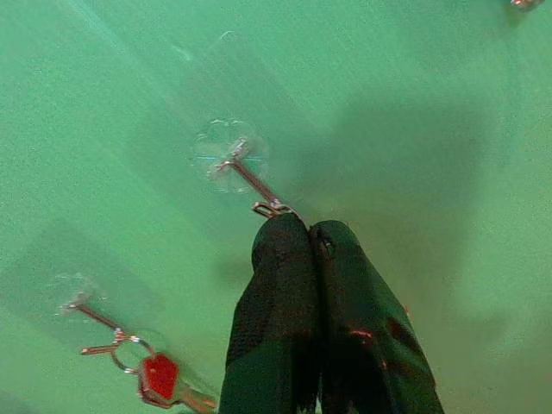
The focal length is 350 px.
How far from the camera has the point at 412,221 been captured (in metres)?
0.120

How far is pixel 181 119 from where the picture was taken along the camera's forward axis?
0.104 metres

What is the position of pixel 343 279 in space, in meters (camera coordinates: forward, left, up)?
(0.069, -0.013, -0.014)

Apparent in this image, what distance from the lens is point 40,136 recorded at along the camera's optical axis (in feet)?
0.354

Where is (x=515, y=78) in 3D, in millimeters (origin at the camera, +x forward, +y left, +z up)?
(98, -67, 36)

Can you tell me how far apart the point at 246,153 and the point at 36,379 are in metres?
0.157

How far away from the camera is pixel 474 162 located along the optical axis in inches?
4.35

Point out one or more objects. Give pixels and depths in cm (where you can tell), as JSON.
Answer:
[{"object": "small metal key ring", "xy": [272, 208]}, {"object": "red-tagged key", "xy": [159, 376], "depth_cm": 15.1}]

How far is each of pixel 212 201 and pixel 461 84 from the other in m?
0.082

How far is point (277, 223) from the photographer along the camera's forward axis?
0.093 metres

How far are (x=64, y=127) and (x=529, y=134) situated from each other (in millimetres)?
141

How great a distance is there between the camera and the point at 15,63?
98 mm

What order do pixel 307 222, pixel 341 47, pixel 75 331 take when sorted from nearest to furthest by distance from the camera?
1. pixel 341 47
2. pixel 307 222
3. pixel 75 331

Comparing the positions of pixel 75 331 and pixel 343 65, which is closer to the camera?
pixel 343 65

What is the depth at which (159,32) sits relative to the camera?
94 millimetres

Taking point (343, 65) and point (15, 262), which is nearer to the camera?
point (343, 65)

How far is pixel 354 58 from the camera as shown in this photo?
96 millimetres

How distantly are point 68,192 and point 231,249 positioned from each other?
0.058m
